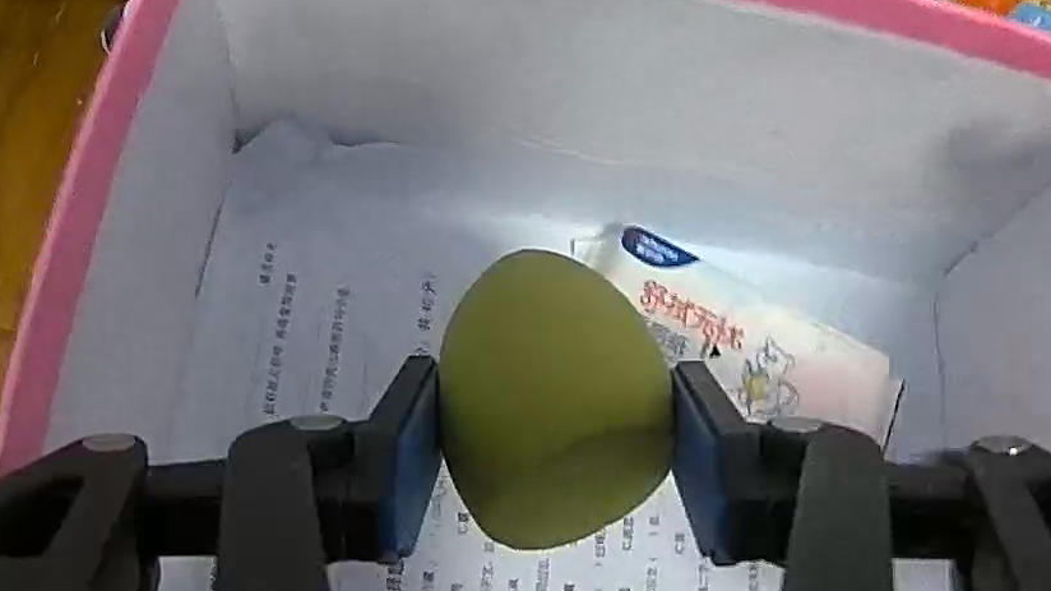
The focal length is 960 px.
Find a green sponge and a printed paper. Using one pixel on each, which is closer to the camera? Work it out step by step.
Green sponge: at (552, 401), depth ≈ 13.4 cm
Printed paper: at (311, 332), depth ≈ 22.2 cm
Depths: 13.4 < 22.2
Answer: green sponge
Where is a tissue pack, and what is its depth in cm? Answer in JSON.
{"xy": [754, 341], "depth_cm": 22.2}
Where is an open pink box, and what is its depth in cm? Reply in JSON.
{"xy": [70, 213], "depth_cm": 11.9}
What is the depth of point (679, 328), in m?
0.219
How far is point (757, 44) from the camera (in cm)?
17.9
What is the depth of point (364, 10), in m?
0.179
